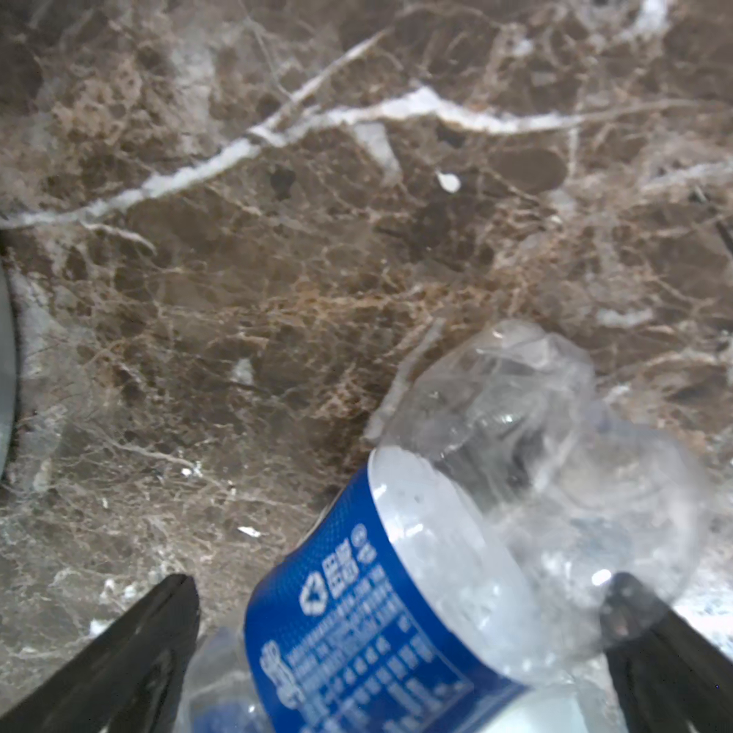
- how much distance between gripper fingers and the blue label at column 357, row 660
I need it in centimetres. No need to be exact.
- 2 centimetres.
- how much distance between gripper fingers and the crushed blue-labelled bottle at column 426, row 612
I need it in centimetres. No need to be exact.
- 3 centimetres.
